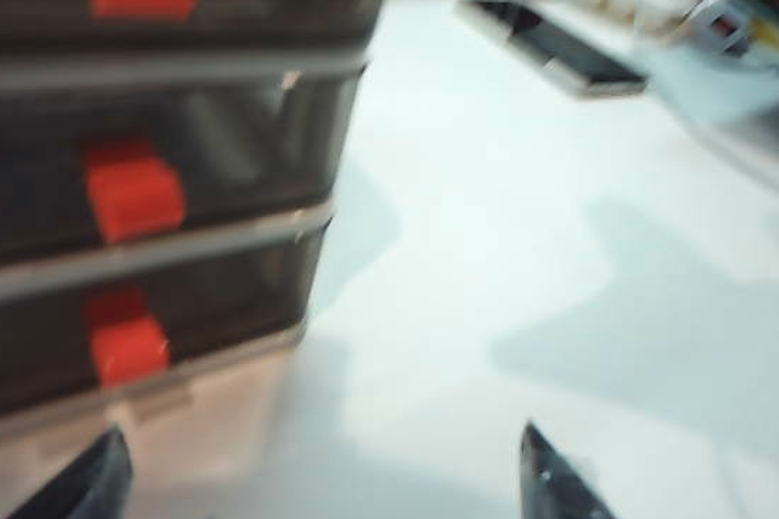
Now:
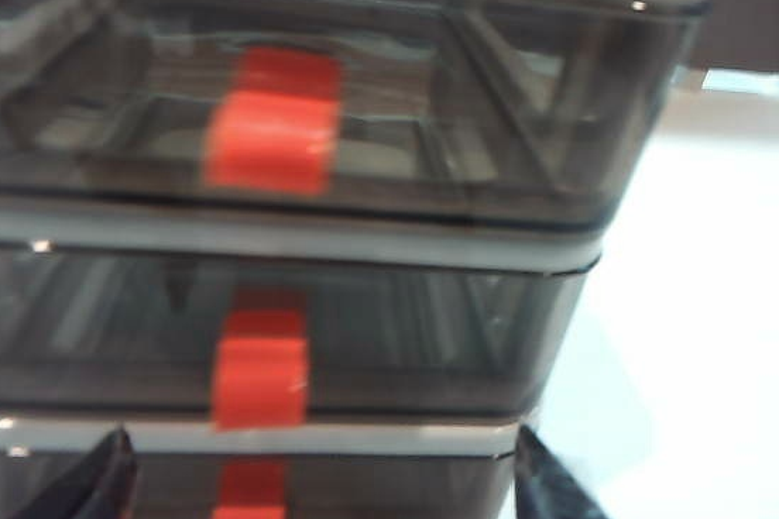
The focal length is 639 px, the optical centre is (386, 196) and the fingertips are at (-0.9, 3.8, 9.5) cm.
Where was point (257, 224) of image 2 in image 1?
[118, 57]
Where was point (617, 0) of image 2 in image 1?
out of view
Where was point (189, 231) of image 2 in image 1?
[59, 70]
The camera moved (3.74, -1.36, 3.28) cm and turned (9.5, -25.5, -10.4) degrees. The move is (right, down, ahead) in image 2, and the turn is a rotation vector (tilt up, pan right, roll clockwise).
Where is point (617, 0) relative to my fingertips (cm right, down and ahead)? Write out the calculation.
Same point in image 1: out of view, so can't triangulate
Depth ~ 9.3 cm
Right of the camera = (x - centre x) * depth / focal length = (617 - 386) * 9.3 / 639 = 3.4 cm
Down from the camera = (y - centre y) * depth / focal length = (0 - 196) * 9.3 / 639 = -2.9 cm
Offset = (right, down, depth) - fingertips = (3.4, -2.9, 9.3) - (-0.9, 3.8, 9.5) = (4.3, -6.7, -0.2) cm
Between the fingers? no
